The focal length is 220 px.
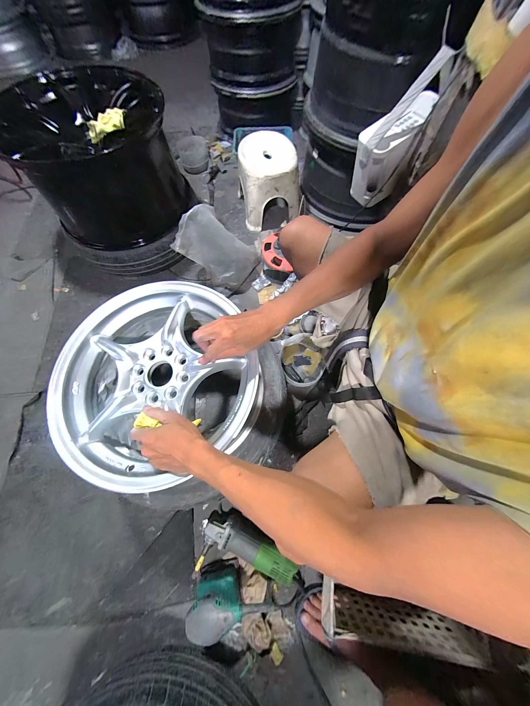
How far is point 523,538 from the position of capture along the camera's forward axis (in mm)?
147

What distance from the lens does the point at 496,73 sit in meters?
0.175

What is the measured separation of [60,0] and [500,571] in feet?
8.110

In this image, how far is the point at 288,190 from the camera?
2.918 ft

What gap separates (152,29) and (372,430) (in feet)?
8.247

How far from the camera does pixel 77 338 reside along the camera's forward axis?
1.539 ft

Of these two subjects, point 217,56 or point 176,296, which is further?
point 217,56

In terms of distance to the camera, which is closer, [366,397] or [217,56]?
[366,397]

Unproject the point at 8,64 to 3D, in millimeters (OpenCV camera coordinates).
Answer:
(-1357, -1529, 1181)

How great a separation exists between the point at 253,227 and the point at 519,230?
98.9 centimetres

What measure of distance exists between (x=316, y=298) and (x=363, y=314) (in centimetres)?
13.2

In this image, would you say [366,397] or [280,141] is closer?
[366,397]

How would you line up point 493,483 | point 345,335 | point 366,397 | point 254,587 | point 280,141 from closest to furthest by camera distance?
point 493,483 < point 366,397 < point 345,335 < point 254,587 < point 280,141

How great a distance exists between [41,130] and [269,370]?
94.6cm

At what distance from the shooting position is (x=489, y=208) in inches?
7.30

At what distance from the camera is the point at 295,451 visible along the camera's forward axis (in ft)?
2.247

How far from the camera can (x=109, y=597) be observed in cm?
57.6

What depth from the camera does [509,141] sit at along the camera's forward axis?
0.168m

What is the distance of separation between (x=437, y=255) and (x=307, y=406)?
566 mm

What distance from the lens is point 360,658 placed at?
0.513m

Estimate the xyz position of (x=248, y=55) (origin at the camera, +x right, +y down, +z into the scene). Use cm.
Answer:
(-7.0, -122.4, 91.8)

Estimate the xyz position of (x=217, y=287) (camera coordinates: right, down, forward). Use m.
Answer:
(-0.187, -0.254, 0.868)

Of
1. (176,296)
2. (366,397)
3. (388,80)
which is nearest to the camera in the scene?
(366,397)
